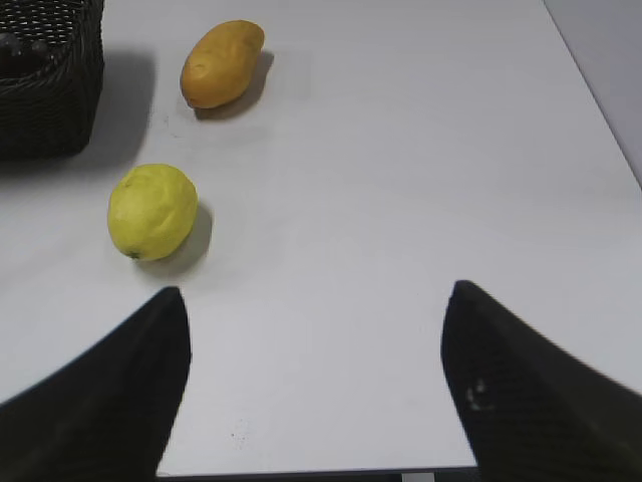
Query: quick q: the point at 58,117 farther from cam than the point at 392,407? Format: JSON
Result: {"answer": true}
Query: quick q: the point at 390,280 farther from cam than the point at 247,139? Format: JSON
Result: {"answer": false}
Query: quick q: the lemon located at 153,212 farther from cam than the point at 468,59? Format: JSON
Result: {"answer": false}
Query: quick q: the point at 184,35 farther from cam than the point at 193,107? Format: JSON
Result: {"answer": true}
Query: Work out how far the point at 247,139 is from the point at 468,59. (Unit: cm) Format: JSON
Result: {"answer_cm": 26.2}
Query: Report the point-to-point distance between the lemon located at 153,212 and the point at 390,280. (Unit: cm) Format: JSON
Result: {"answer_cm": 19.0}
Query: What distance is there between the point at 184,35 and the point at 193,107 in cm? Format: JSON
Result: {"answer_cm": 15.6}
